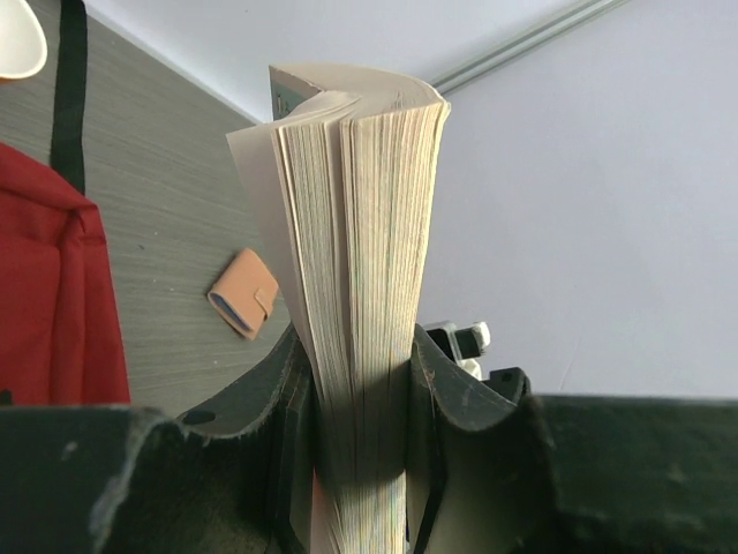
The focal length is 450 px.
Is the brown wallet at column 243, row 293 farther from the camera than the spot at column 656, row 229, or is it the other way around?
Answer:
the spot at column 656, row 229
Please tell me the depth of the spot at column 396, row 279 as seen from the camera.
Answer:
9.6 centimeters
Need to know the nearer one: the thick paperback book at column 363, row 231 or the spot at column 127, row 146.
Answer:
the thick paperback book at column 363, row 231
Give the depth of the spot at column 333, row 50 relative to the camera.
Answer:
71.4 centimeters
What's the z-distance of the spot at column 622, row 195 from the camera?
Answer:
72.2 centimeters
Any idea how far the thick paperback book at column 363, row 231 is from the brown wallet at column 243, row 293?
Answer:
48.3 centimeters
